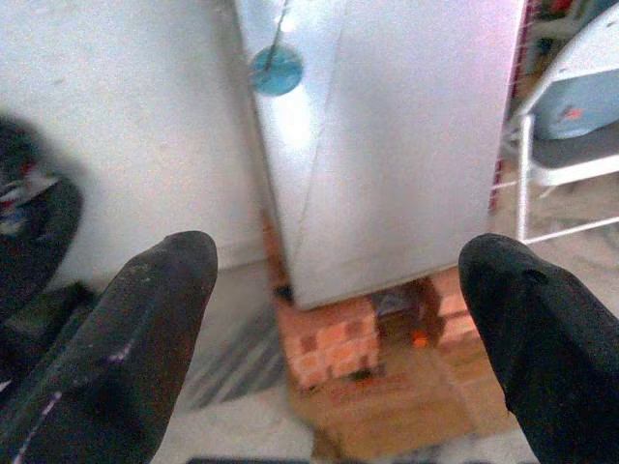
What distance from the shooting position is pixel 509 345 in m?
0.079

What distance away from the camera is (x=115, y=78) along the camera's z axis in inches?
36.68

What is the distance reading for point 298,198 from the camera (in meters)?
0.678

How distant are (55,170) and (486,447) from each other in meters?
1.196

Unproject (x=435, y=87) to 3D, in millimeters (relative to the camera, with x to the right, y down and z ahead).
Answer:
(194, -231, 627)

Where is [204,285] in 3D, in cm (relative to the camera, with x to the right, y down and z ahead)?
(-2.6, 1.3, 9.4)

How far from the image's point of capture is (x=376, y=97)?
610 mm

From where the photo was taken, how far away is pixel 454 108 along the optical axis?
0.658m

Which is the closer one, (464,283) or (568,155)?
(464,283)

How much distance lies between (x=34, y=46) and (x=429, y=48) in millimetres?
847

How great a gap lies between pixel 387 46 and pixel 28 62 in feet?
2.668

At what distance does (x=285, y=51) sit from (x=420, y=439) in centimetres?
75.7

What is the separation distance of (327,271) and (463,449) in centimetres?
45.0

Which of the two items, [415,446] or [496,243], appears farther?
[415,446]

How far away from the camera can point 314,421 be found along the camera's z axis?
2.750 feet

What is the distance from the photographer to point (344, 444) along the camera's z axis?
79.7 cm

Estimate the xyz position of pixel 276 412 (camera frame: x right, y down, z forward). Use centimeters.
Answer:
(-8.4, 40.1, 87.7)

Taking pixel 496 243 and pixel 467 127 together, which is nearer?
pixel 496 243

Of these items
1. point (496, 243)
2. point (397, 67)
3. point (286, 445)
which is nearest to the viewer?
point (496, 243)

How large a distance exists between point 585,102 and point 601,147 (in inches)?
4.65

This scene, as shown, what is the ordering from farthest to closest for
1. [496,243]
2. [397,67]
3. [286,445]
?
[286,445] → [397,67] → [496,243]

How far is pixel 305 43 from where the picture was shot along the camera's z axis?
1.770 ft

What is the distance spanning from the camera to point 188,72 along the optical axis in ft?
3.165
